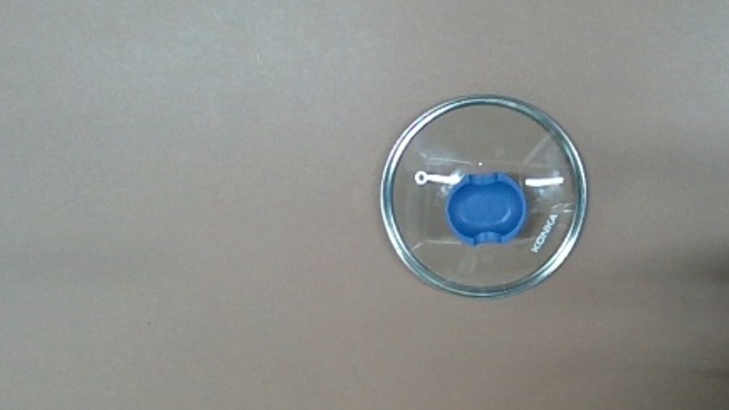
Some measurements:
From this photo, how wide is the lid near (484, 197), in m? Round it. 0.17 m.
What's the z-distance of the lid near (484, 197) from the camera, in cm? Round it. 50 cm.
